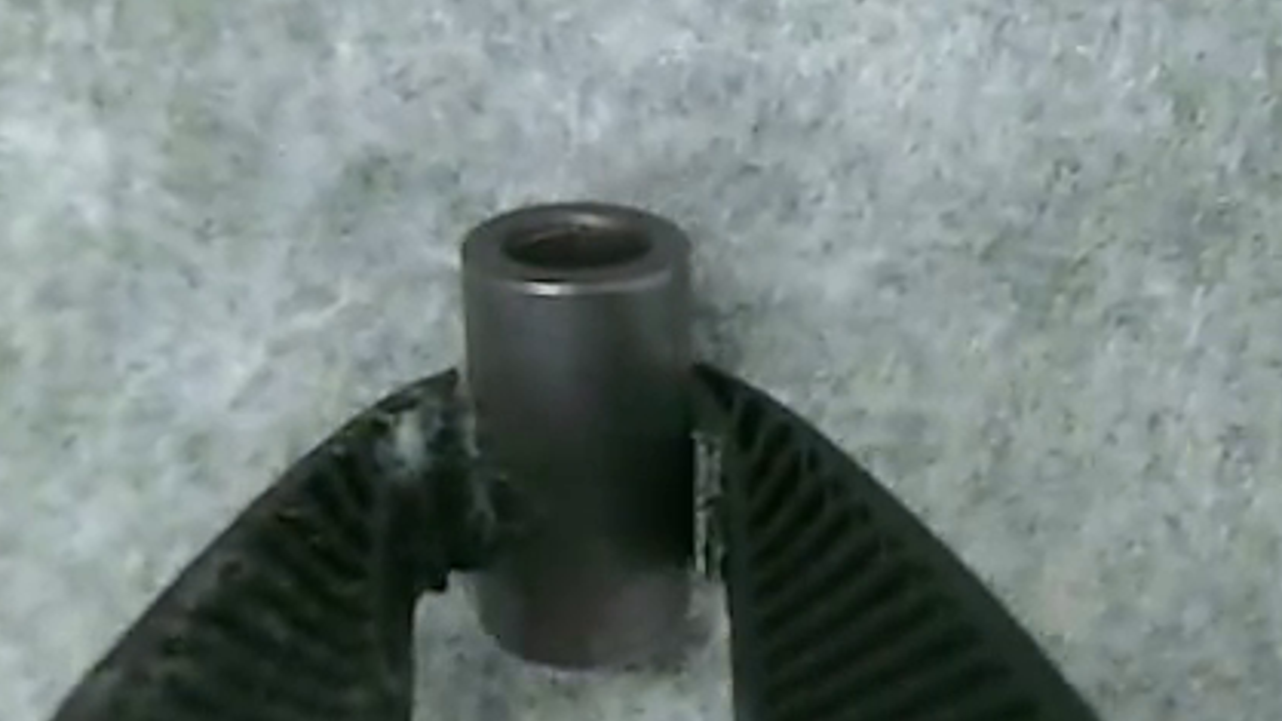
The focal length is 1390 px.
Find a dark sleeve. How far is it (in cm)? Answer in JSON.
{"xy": [578, 397], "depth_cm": 10.8}
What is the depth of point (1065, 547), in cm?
13.7
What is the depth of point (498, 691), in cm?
12.7
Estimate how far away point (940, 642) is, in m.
0.09
